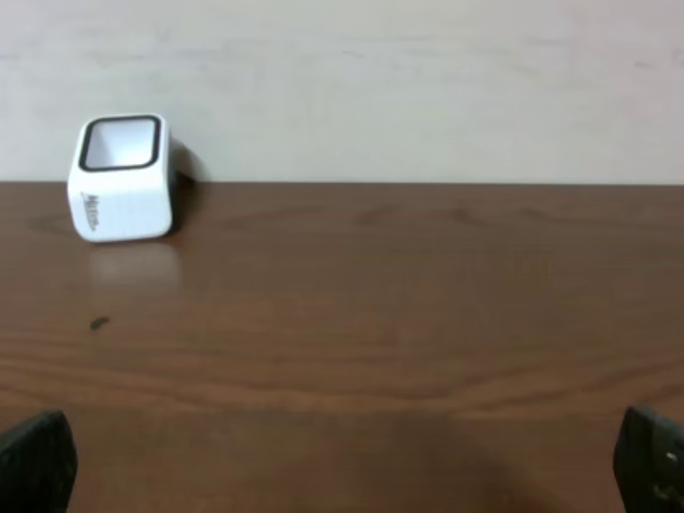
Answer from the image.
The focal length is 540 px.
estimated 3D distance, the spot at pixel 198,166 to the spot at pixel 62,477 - 556 mm.
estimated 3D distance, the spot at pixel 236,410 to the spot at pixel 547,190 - 431 mm.
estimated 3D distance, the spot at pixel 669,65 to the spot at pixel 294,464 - 530 mm.
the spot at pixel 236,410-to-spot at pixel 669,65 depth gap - 219 mm.
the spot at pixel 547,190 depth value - 596 mm.
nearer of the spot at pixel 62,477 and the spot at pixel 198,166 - The spot at pixel 62,477.
